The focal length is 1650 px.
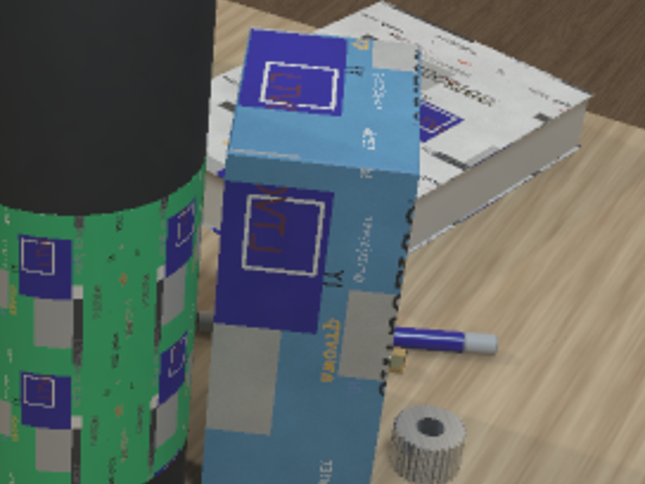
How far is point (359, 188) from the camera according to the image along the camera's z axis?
529 millimetres

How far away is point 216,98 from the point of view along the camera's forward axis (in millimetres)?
812

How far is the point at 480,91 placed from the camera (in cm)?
84.4

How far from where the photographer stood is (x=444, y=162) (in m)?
0.782

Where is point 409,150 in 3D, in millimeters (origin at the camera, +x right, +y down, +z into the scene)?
(28, -29, 535)

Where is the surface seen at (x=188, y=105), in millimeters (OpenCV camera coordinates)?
(-40, -40, 493)

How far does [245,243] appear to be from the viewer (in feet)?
1.780

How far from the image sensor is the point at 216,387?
57.6cm

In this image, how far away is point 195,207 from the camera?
1.714 feet

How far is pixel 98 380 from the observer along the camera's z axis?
0.526 metres

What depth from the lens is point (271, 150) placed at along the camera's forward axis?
52.7 cm
